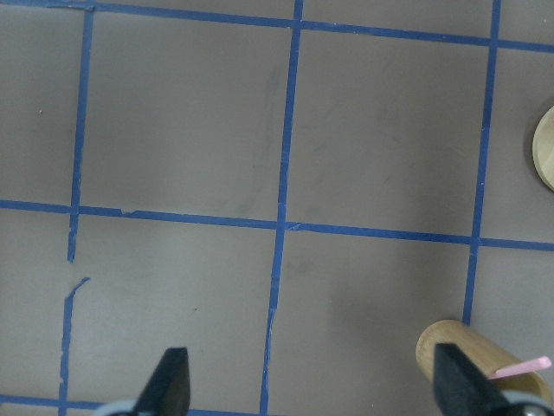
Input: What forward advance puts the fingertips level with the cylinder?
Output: Approx. 22.0 cm
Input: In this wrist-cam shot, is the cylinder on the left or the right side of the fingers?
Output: Right
